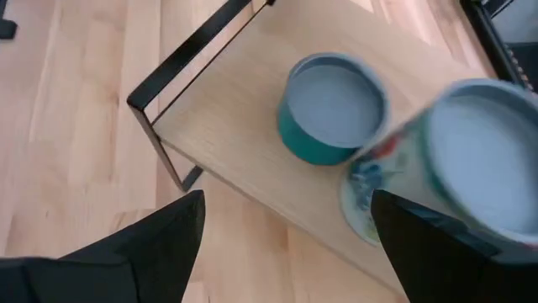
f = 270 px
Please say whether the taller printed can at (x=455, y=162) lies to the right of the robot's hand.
Yes
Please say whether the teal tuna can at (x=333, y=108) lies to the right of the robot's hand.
Yes
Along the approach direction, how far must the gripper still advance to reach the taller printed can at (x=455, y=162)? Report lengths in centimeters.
Measured along the approach axis, the fingertips are short of the taller printed can at (x=455, y=162) by 0.6 centimeters.
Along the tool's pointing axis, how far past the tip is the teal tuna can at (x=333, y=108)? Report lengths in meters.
The forward offset of the teal tuna can at (x=333, y=108) from the gripper's fingertips along the tool axis is 0.073 meters.
